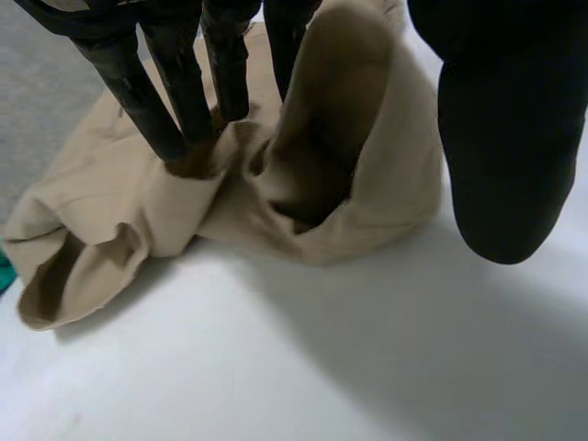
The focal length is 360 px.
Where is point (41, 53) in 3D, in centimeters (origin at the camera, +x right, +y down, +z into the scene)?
(-42.9, -28.8, 60.5)

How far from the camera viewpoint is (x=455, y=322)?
18.7 cm

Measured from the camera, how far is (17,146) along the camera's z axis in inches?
24.43

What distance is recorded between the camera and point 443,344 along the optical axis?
7.18 inches

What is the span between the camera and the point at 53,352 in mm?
279

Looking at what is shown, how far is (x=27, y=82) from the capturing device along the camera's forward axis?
0.60 metres

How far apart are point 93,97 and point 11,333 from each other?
0.49 m

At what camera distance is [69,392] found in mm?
251

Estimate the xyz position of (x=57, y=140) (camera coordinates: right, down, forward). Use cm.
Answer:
(-43.3, -15.2, 65.1)

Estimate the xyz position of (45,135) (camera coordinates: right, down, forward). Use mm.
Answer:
(-446, -158, 639)

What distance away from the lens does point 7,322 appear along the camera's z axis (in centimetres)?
33.4

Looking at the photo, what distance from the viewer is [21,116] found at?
0.61m

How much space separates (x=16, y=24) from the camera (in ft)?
1.89

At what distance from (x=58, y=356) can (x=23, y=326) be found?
0.07 m

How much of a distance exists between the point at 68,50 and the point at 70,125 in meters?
0.13

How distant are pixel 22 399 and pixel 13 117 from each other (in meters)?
0.54
